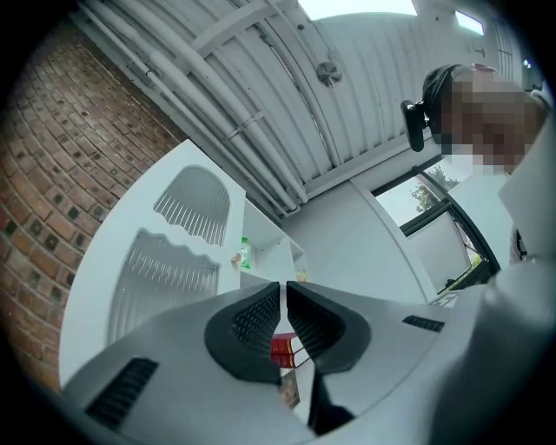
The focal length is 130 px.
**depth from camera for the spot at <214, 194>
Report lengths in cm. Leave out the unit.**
38

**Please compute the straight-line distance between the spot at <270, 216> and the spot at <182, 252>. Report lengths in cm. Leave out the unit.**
136

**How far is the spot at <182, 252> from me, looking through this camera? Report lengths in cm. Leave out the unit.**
22

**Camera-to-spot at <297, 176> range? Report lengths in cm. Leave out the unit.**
169

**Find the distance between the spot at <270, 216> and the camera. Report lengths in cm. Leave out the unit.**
157

